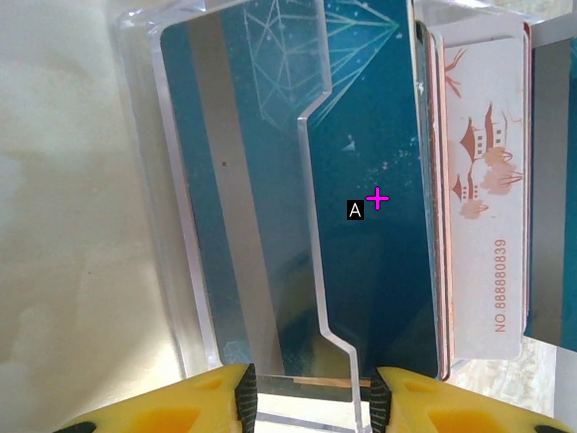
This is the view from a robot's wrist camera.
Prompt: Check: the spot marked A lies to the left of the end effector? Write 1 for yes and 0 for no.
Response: 0

